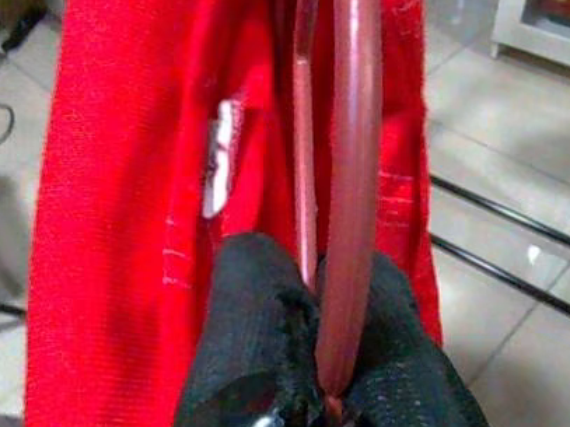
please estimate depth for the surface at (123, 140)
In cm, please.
Approx. 12.1 centimetres
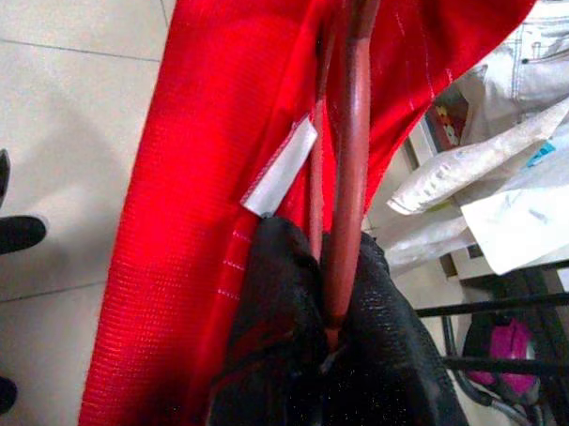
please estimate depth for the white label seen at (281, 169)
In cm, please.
Approx. 10.5 centimetres
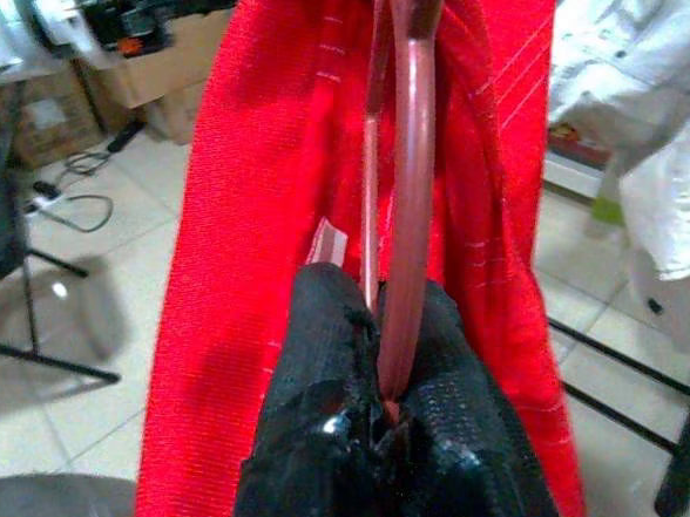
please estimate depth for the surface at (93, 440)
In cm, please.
Approx. 94.5 centimetres
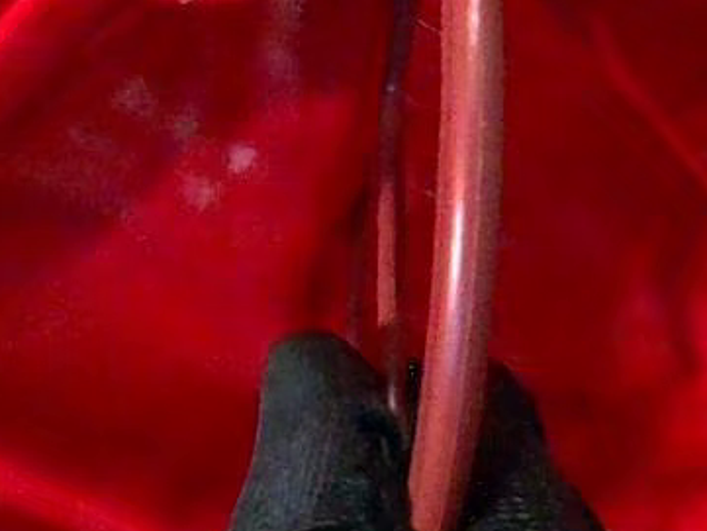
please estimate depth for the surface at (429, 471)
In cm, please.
Approx. 6.2 centimetres
